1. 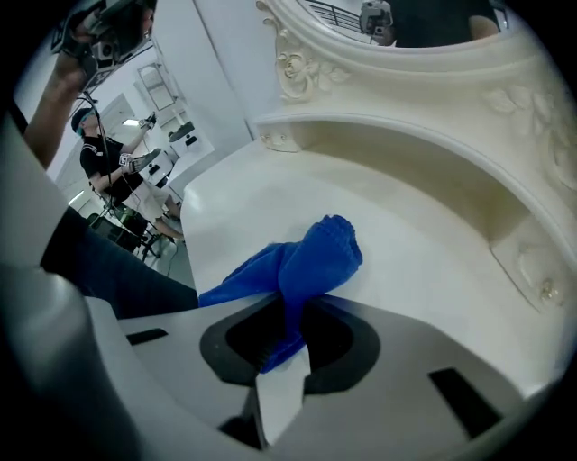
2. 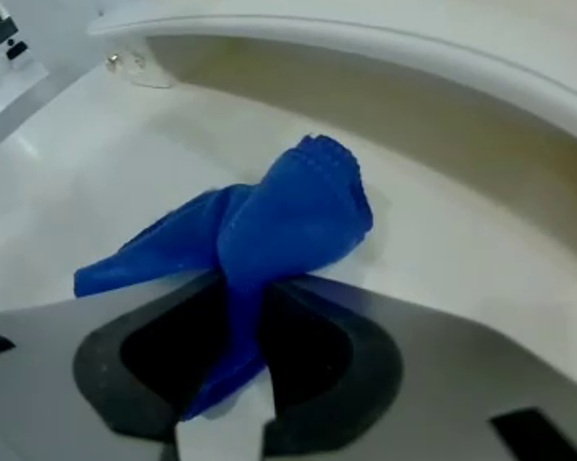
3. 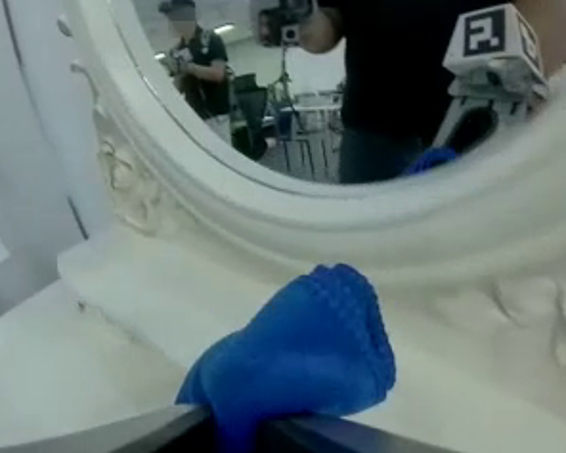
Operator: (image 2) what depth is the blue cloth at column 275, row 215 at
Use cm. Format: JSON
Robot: {"estimate_cm": 10.3}
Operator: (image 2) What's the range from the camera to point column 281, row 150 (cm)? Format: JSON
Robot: {"estimate_cm": 17.4}
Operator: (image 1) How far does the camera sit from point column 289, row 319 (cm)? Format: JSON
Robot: {"estimate_cm": 9.4}
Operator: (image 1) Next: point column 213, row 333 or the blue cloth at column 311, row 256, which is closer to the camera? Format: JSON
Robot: {"estimate": "point column 213, row 333"}
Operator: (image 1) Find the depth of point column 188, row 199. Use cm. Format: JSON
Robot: {"estimate_cm": 34.0}
